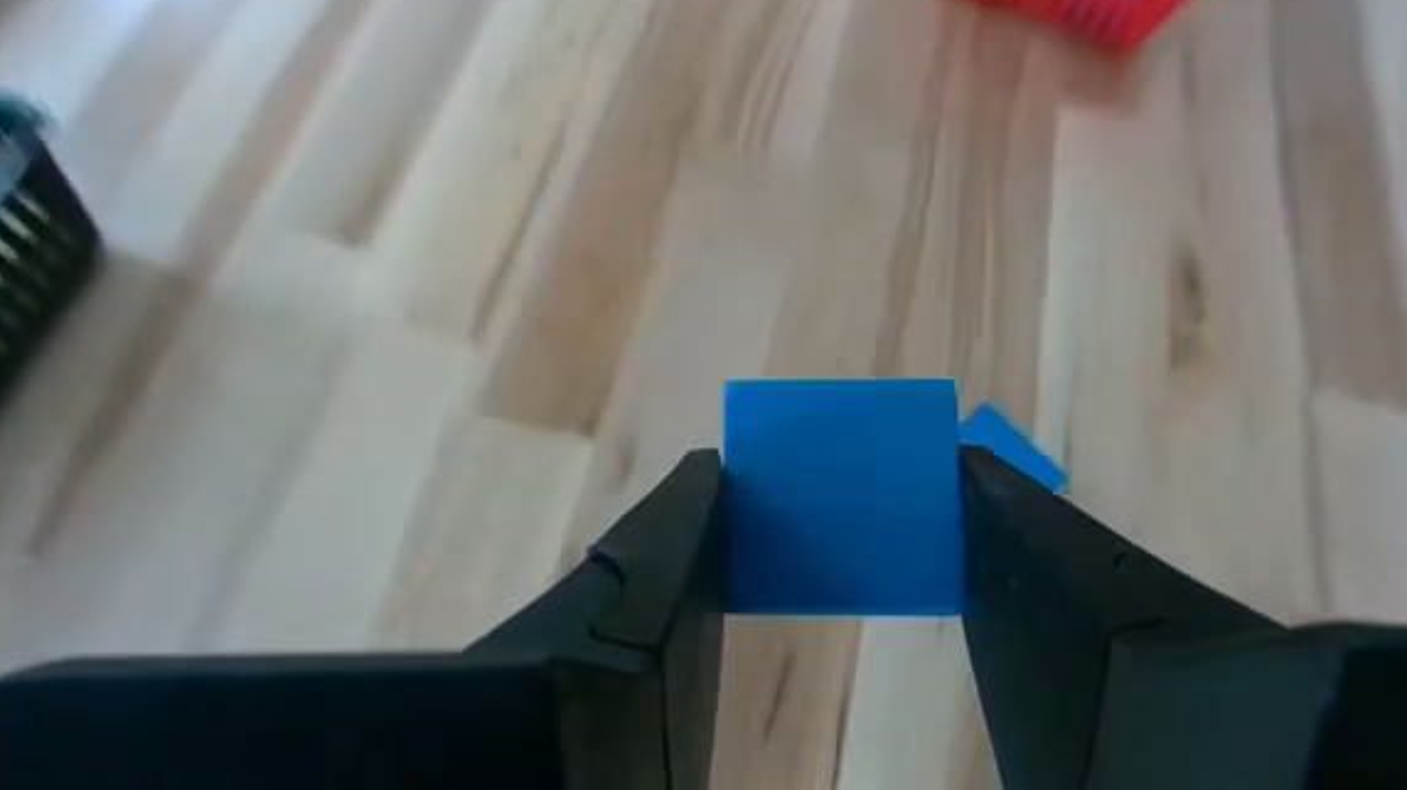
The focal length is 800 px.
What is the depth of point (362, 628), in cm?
21.4
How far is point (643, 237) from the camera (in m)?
0.272
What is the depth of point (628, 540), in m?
0.078
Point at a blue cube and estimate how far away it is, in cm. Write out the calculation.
Position in the image: (837, 490)
Endpoints: (843, 382), (843, 614)
Size in pixels = 614 - 382 = 232 px
Actual size ≈ 2.8 cm
Depth = focal length * actual size / size in pixels = 800 * 2.8 / 232 = 9.7 cm
